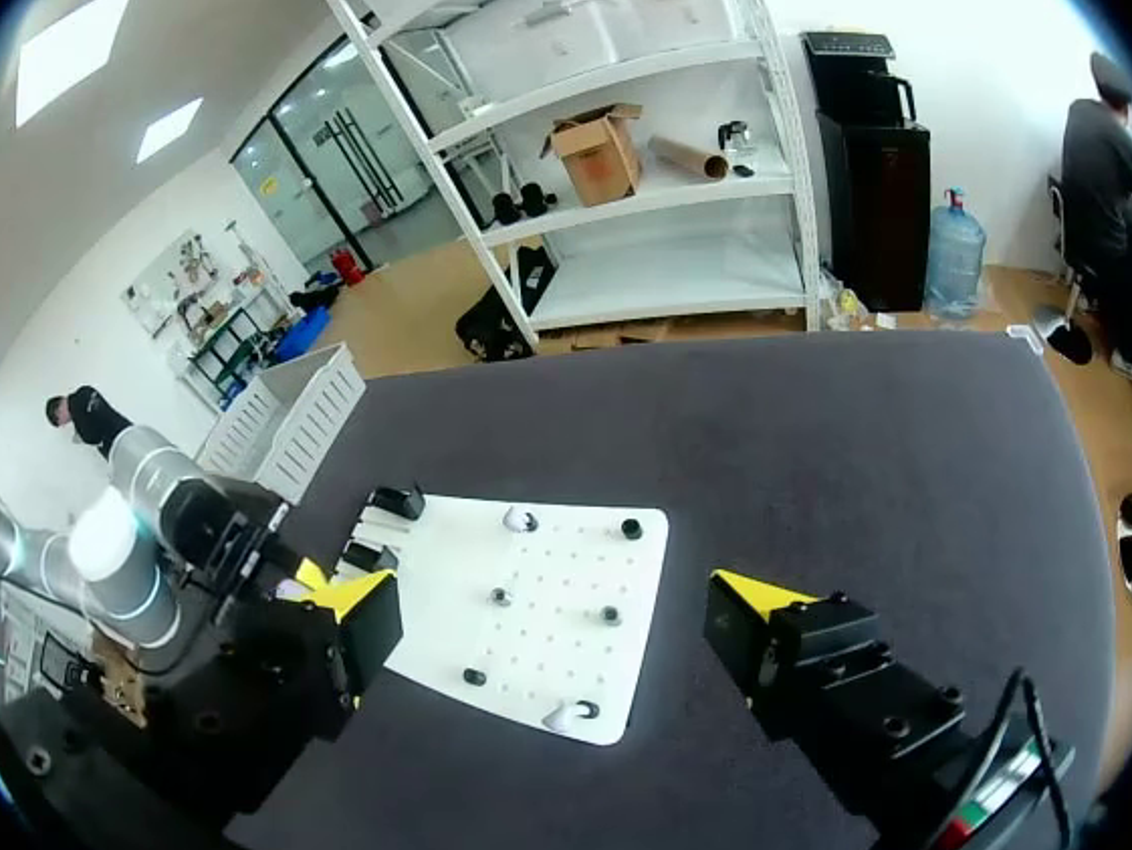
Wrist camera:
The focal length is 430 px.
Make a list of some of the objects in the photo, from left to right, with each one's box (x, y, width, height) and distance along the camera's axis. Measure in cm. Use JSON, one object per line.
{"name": "white plastic basket", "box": [198, 343, 167, 162], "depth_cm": 44.5}
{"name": "white pegboard", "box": [353, 495, 315, 250], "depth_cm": 26.4}
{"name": "black bag", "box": [454, 246, 101, 115], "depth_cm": 179.7}
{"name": "white metal shelf", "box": [482, 149, 311, 97], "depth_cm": 112.6}
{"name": "white metal shelf", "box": [531, 236, 274, 95], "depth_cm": 146.4}
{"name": "cardboard box", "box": [537, 331, 38, 24], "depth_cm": 176.9}
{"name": "cardboard box", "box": [539, 103, 103, 103], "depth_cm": 102.8}
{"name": "cardboard box", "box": [573, 323, 46, 28], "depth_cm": 166.3}
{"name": "cardboard box", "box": [619, 317, 53, 28], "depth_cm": 157.6}
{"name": "brown cardboard tube", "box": [648, 135, 80, 45], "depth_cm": 103.8}

